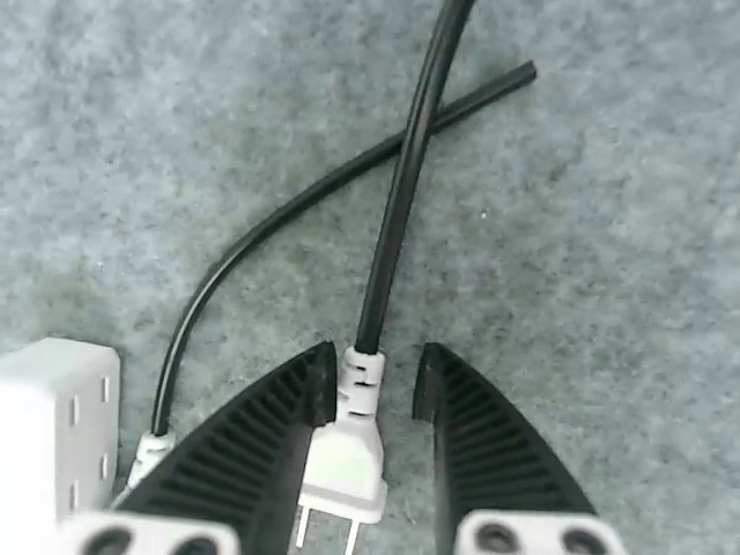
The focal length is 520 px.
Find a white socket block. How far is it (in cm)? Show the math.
Position in the image: (60, 384)
Edges: (60, 339), (60, 520)
Apparent size = 520 − 339 = 181 px
True size ≈ 4.4 cm
Depth = focal length × true size ÷ apparent size = 520 × 4.4 ÷ 181 = 12.6 cm
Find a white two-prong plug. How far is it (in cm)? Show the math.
Position in the image: (345, 486)
Edges: (339, 516), (371, 355)
Apparent size = √((371 − 339)² + (516 − 355)²) = 164 px
True size ≈ 4.2 cm
Depth = focal length × true size ÷ apparent size = 520 × 4.2 ÷ 164 = 13.3 cm
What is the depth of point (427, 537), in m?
0.139
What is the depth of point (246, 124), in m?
0.121
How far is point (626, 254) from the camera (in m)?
0.116
